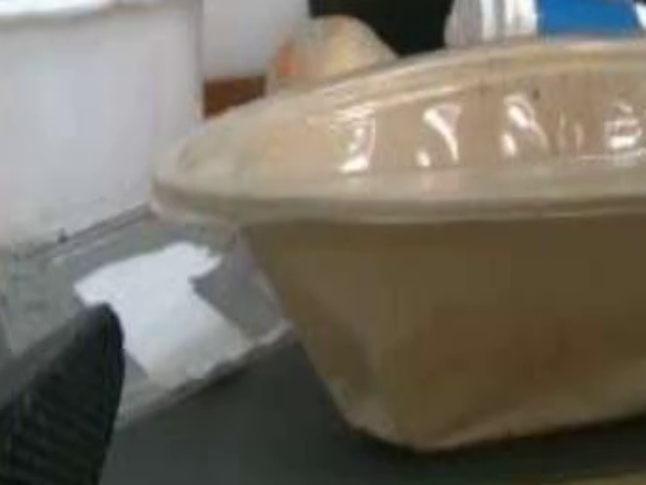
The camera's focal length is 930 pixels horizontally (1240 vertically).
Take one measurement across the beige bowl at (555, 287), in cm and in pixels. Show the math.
True span ≈ 10.8 cm
Edge pixels: (514, 42), (579, 424)
Apparent span = sqrt((579 - 514)^2 + (424 - 42)^2) = 387 px
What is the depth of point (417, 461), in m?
0.236
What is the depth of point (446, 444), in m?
0.233
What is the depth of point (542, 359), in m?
0.219
